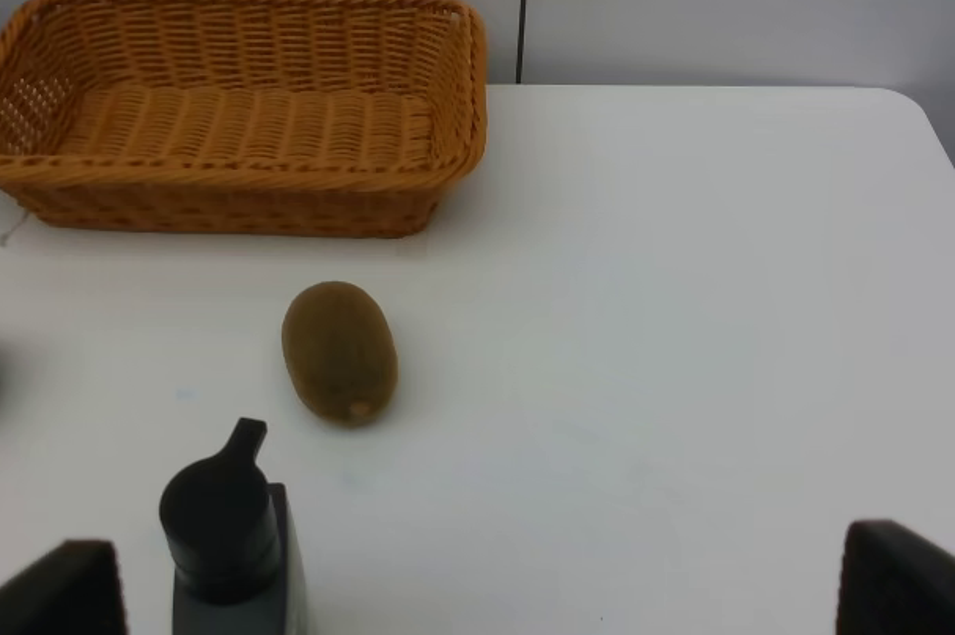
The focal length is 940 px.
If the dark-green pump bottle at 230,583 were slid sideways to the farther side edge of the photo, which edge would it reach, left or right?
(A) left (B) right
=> (B)
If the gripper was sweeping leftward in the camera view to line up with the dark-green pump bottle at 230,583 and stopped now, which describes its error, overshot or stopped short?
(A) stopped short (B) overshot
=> (A)
